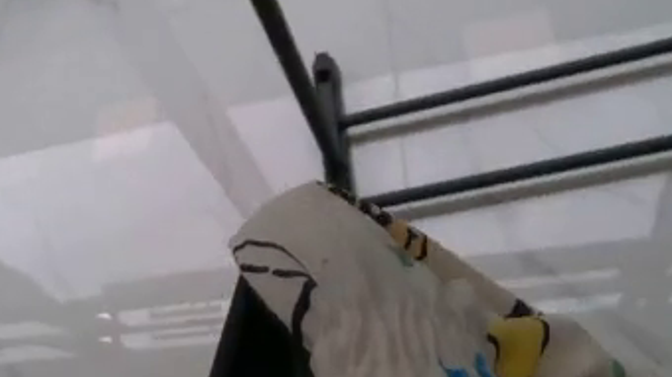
Which object lies further away from the lens, pixel <58, 14> or pixel <457, 152>? -> pixel <58, 14>
Tell me how far into the scene pixel <66, 224> sits, measured from the camera. Give it in mm. -> 1023
Calculate the distance from pixel <66, 224> to pixel <68, 235>. Give it in mm. -> 25
What is the distance between the camera and pixel <263, 190> (mm)? -> 956
How far into the scene is pixel <637, 56>, counting from the camera (mm)? -> 921
Estimate how far pixel <637, 56> lies from pixel <263, 190> in the physical scene. Give it in mm. -> 534
quick q: pixel <641, 97> under 2000 mm from the cam? -> Yep
